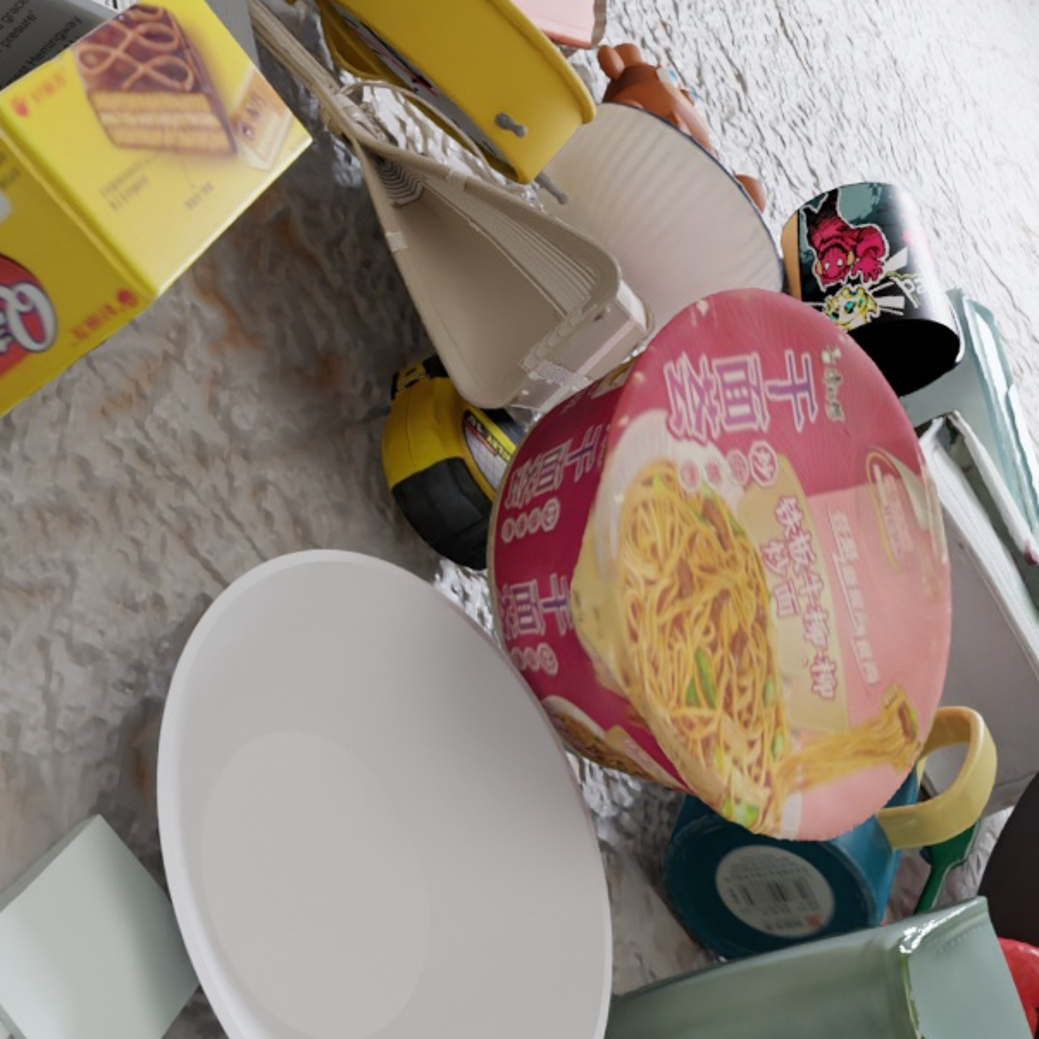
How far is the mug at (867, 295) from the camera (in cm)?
91.9
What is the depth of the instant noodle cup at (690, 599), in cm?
53.6
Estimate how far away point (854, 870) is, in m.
0.546
